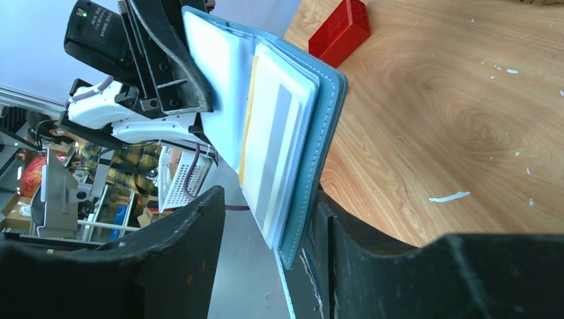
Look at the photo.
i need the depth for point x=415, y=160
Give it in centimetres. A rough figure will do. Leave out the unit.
27
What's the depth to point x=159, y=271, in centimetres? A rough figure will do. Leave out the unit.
7
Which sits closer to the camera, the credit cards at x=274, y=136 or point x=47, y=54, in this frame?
credit cards at x=274, y=136
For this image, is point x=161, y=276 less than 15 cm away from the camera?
Yep
